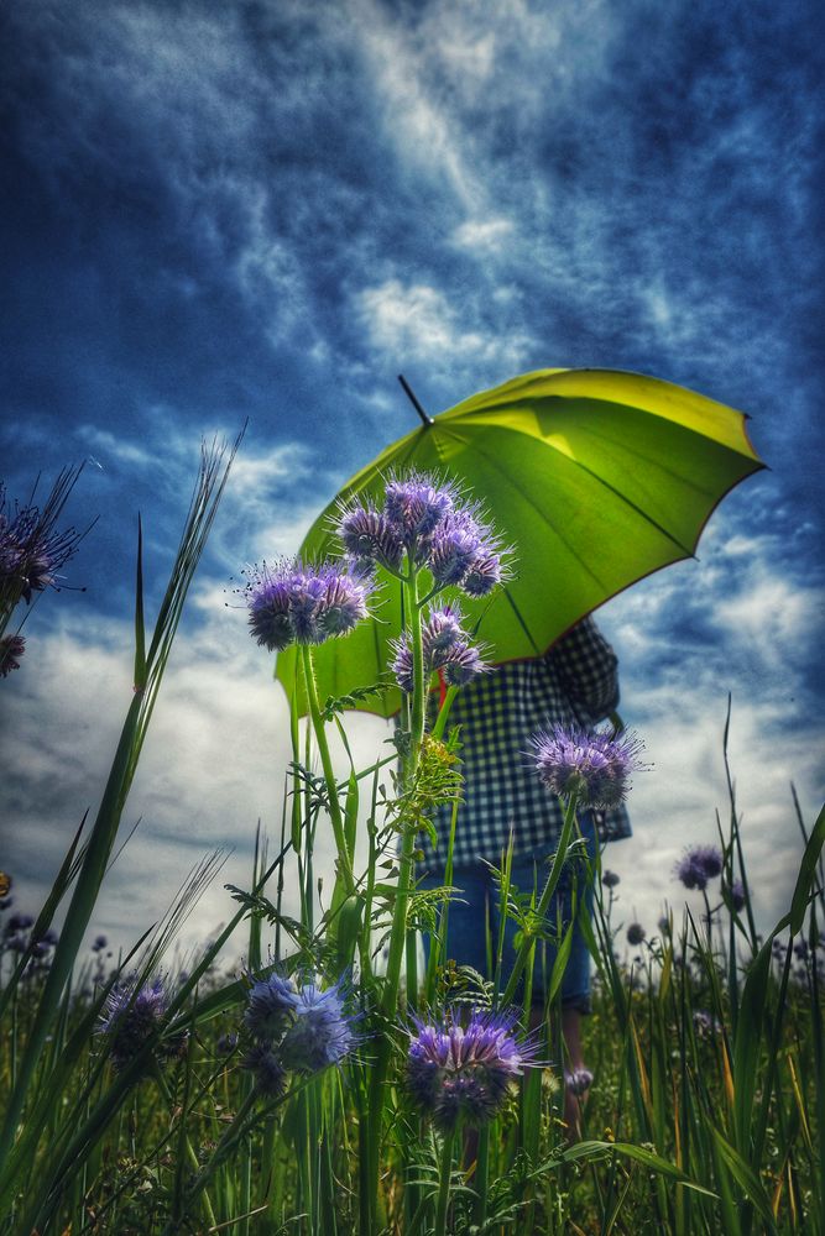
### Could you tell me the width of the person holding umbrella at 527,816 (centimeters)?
Looks like 43.6 cm.

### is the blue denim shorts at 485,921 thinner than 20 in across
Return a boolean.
true

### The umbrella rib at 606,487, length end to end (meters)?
0.591 m.

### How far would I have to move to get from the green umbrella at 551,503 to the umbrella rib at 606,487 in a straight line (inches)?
Around 5.6 in, point to point.

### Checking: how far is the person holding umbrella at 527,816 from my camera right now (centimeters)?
It's 249.9 cm away.

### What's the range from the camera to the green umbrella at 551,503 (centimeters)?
Roughly 242.7 cm.

